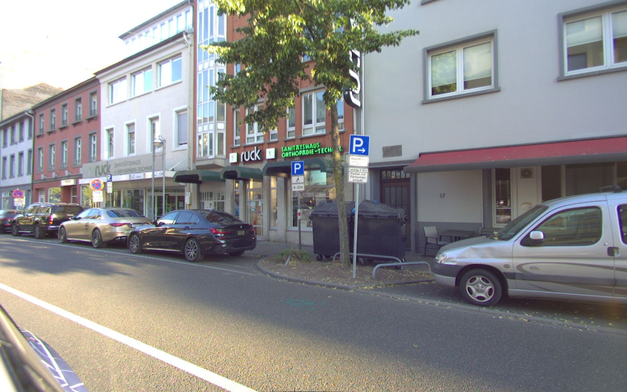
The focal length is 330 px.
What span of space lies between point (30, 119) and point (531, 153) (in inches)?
1460

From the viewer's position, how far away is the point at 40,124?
27.7 meters

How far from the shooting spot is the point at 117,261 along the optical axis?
857cm

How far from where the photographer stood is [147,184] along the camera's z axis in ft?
57.1

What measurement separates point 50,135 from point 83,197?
7.32 meters

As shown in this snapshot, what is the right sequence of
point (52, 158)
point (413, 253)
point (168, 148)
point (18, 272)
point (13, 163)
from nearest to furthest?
point (18, 272) → point (413, 253) → point (168, 148) → point (52, 158) → point (13, 163)

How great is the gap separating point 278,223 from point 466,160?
7330 mm

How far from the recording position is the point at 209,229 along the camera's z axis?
339 inches

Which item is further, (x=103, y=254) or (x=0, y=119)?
(x=0, y=119)

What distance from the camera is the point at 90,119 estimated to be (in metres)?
21.9

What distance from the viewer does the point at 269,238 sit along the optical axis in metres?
13.3

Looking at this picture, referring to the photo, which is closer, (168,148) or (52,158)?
(168,148)

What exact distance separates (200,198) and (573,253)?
14566mm

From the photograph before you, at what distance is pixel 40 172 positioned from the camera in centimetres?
2758

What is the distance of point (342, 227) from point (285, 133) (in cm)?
581

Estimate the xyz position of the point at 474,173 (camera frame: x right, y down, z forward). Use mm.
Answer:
(4686, -589, 9240)

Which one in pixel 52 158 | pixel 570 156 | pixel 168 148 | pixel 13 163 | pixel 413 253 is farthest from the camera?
pixel 13 163

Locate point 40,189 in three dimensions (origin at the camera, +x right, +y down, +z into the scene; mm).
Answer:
(-22150, -447, 26950)

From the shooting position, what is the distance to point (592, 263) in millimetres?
4291

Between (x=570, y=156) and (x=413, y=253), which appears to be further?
(x=413, y=253)

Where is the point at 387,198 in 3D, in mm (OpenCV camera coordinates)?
(2639, 109, 10932)

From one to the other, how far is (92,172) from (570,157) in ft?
72.7

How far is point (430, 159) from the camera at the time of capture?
29.6 feet
